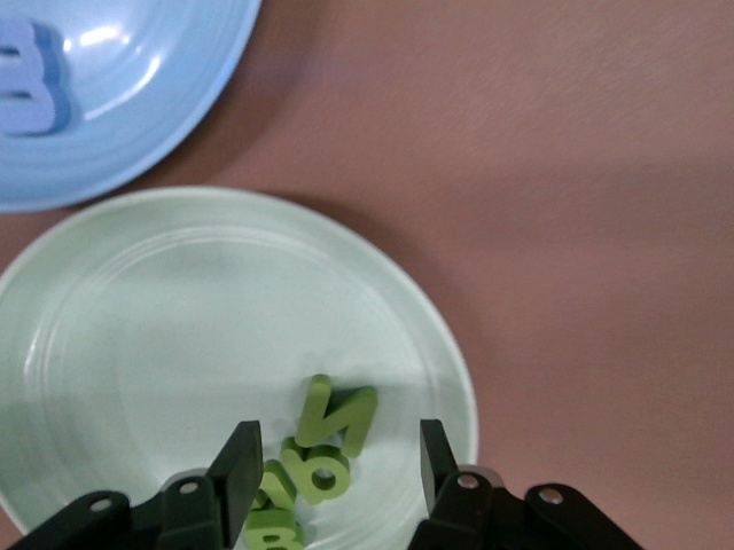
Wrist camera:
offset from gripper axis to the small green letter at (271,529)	Left: 3.2 cm; down: 5.4 cm
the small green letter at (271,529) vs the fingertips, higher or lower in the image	Lower
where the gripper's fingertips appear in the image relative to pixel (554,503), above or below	Above
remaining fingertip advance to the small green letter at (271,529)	2.2 cm
